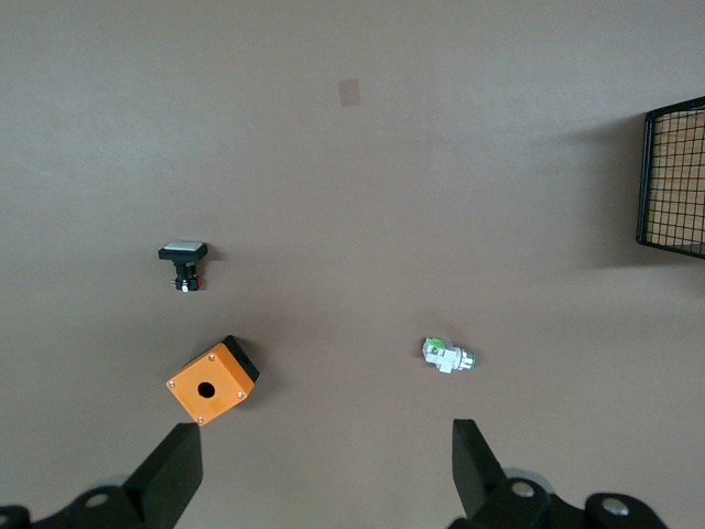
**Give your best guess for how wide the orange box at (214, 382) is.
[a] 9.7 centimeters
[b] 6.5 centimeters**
a

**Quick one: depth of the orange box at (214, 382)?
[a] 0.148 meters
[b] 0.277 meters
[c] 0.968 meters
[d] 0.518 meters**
d

